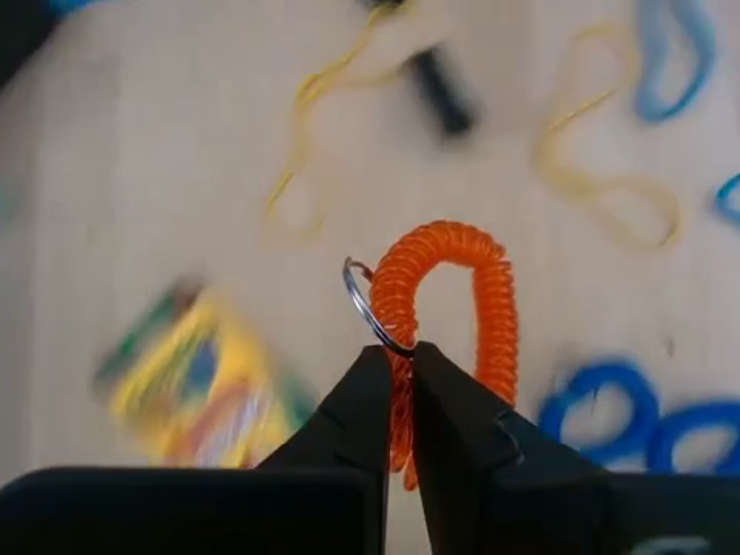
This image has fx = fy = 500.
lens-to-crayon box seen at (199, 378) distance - 243 mm
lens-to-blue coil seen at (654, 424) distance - 238 mm
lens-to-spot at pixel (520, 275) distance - 252 mm
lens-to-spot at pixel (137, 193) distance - 271 mm
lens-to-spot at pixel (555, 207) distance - 256 mm
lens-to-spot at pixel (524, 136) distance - 262 mm
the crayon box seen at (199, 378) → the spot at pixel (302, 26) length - 200 mm
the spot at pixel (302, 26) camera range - 279 mm
